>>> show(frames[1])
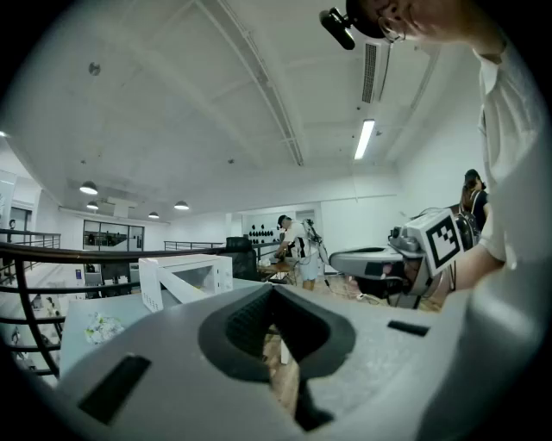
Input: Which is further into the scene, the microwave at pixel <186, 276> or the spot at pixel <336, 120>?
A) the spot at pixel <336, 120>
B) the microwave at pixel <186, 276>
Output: A
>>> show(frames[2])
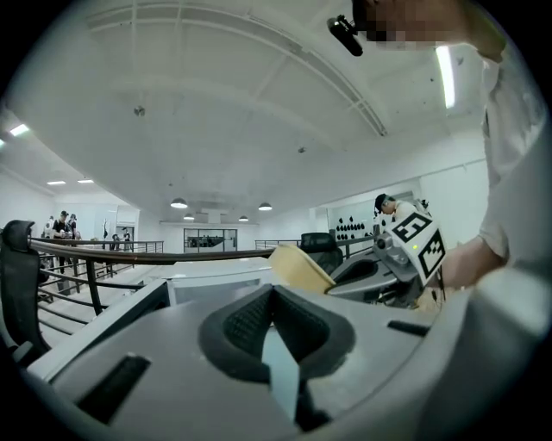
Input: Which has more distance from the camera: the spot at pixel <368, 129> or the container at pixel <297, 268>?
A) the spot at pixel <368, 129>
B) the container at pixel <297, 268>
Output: A
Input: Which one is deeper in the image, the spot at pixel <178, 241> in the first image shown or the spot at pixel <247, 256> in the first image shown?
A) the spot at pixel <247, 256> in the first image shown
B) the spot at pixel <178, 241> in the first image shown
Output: B
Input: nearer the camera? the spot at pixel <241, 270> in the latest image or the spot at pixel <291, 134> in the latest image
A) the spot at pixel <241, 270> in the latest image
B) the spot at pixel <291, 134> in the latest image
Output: A
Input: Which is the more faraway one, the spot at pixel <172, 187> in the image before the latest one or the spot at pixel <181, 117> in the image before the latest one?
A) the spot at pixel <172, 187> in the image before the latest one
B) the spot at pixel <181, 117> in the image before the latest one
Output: A
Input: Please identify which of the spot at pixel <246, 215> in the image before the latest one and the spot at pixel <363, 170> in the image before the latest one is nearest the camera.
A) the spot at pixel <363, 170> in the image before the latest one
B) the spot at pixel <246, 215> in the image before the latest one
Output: A
